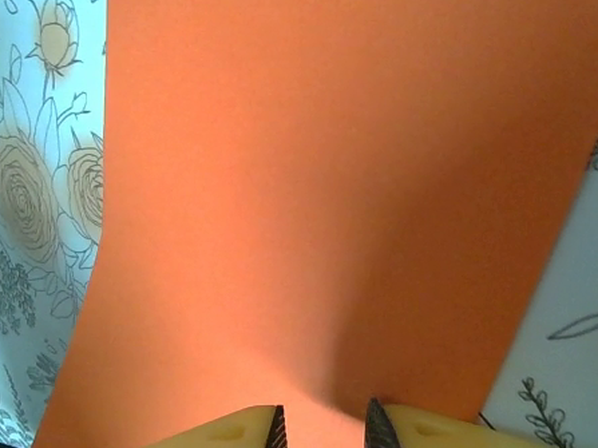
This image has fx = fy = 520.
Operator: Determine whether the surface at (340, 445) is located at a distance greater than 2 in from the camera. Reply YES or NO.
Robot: YES.
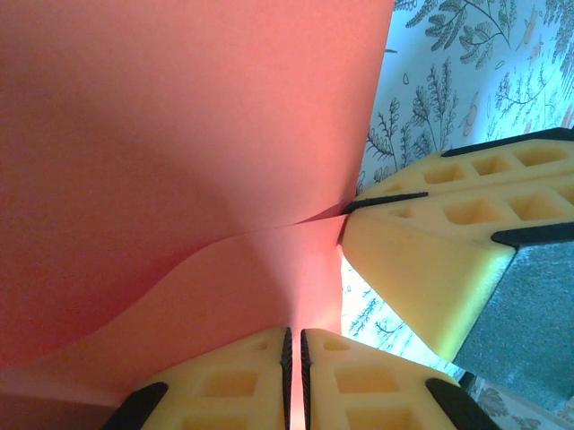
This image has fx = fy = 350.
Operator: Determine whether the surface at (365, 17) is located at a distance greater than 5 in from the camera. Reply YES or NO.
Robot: NO.
